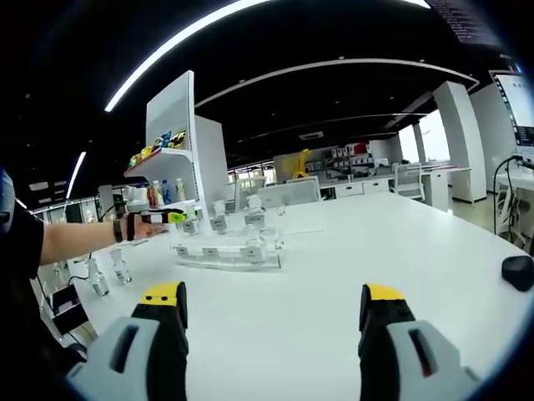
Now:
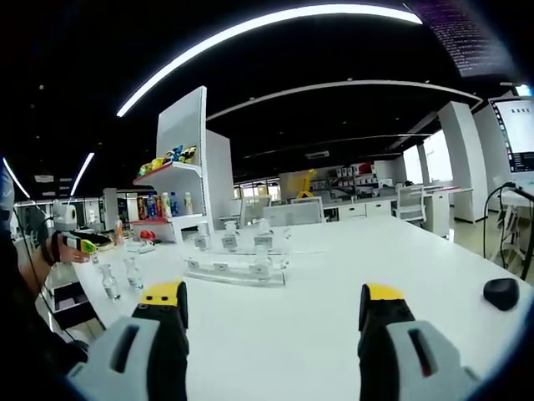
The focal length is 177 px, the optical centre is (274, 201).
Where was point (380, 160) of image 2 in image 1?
[375, 140]
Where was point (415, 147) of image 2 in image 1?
[410, 126]
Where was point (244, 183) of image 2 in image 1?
[239, 168]
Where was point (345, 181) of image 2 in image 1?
[341, 161]
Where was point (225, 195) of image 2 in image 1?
[220, 181]
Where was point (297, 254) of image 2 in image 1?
[293, 234]
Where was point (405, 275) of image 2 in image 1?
[413, 252]
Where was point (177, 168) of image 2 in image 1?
[166, 154]
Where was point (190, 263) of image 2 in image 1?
[179, 250]
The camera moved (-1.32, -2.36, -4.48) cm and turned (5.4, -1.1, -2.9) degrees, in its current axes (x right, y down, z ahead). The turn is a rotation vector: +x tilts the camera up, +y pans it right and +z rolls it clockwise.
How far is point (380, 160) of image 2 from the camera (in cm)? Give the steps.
Same point in image 1: (375, 140)
Lens distortion: too large to triangulate
Depth by eye ≈ 543.8 cm
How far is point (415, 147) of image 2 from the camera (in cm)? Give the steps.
Same point in image 1: (410, 126)
Lens distortion: too large to triangulate
Depth by eye ≈ 464.4 cm
